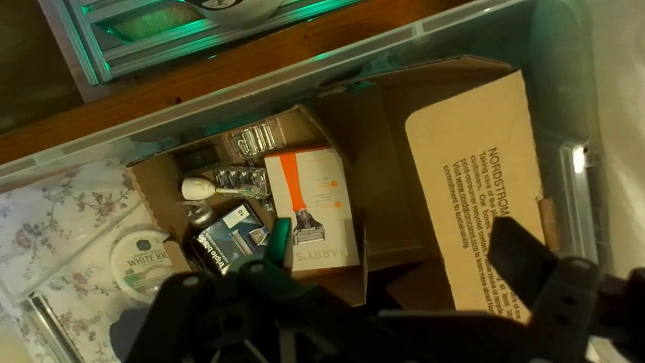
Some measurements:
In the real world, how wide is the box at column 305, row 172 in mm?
Roughly 108 mm
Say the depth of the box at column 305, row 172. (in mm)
Roughly 523 mm
